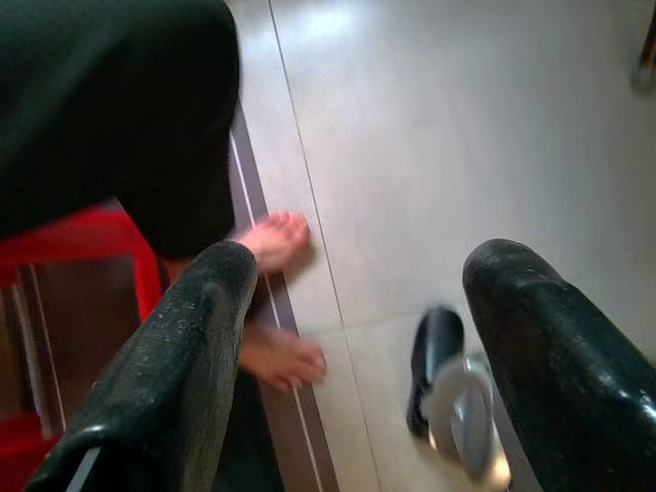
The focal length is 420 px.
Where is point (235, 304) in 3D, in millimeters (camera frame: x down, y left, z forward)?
(12, 19, 83)

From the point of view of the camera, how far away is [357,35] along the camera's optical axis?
0.706m

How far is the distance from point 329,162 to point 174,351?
25.74 inches

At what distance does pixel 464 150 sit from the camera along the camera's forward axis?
0.661m

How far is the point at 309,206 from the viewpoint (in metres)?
0.703

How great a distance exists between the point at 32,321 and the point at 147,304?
0.363 metres

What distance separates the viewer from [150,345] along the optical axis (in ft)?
0.199

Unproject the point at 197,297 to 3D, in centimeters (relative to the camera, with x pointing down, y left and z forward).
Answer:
(0.9, 2.3, 7.1)

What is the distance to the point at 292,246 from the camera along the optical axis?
0.679 m

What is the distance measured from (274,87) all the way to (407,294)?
0.421 meters

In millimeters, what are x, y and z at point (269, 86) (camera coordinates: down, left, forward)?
(-277, 109, 725)

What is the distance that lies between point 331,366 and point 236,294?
2.035ft

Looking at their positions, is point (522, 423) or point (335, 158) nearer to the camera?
point (522, 423)

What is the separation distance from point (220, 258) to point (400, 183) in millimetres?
607

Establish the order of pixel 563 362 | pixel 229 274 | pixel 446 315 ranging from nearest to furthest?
pixel 563 362 < pixel 229 274 < pixel 446 315

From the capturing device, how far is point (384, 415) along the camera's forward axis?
25.87 inches

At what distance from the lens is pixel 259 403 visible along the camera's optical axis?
2.267 feet

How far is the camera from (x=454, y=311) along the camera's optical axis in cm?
64.3

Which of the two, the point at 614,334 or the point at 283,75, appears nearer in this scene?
the point at 614,334

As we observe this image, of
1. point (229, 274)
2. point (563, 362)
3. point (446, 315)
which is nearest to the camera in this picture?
point (563, 362)

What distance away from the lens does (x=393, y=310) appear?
0.659m

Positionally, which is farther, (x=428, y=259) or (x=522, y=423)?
(x=428, y=259)

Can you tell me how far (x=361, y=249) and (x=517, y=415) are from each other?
60.0 centimetres
